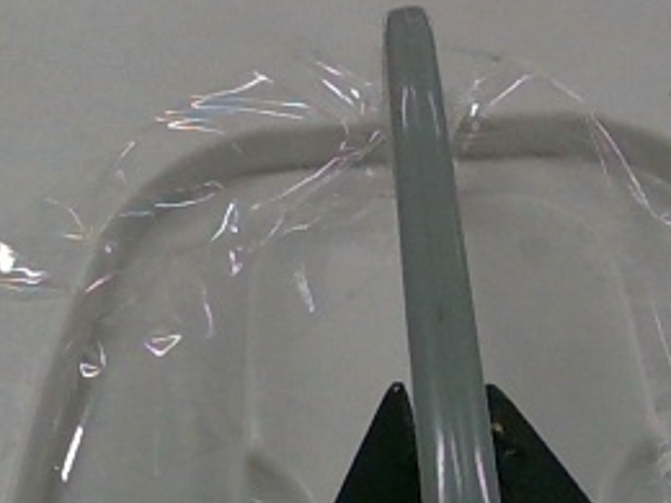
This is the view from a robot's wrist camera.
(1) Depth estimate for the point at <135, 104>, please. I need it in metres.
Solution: Maybe 0.158 metres.
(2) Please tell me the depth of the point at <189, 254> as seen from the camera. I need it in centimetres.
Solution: 14.1 centimetres, roughly.
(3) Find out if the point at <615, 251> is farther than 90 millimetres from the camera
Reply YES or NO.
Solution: YES
